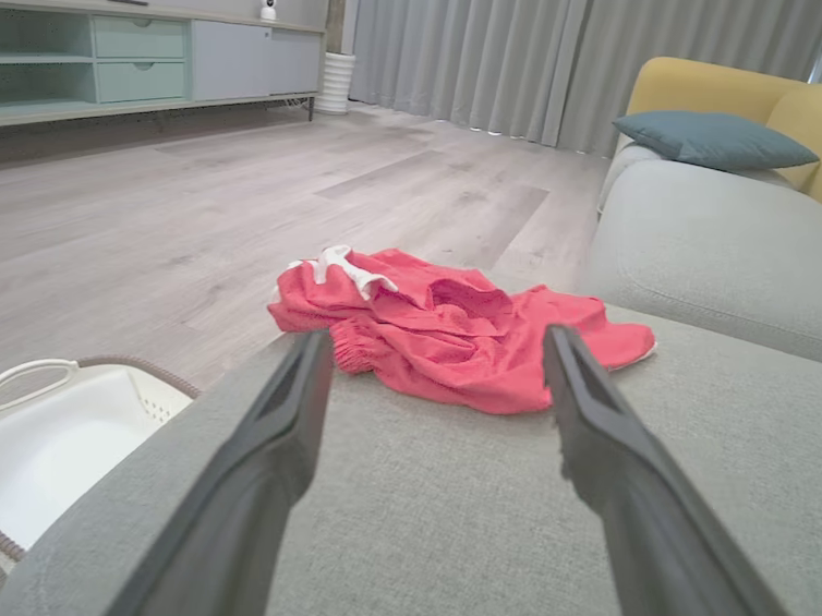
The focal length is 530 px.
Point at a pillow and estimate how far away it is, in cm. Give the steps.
Pixel: (712, 142)
Opposite edges: (614, 121), (818, 160)
Size in pixels = sqrt((818 - 614)^2 + (160 - 121)^2) = 208 px
Physical size ≈ 65.5 cm
Distance = focal length * physical size / size in pixels = 530 * 65.5 / 208 = 166.9 cm
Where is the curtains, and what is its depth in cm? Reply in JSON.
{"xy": [566, 2], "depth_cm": 341.7}
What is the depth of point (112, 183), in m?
1.663
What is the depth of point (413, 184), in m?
2.215
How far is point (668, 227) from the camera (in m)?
0.893
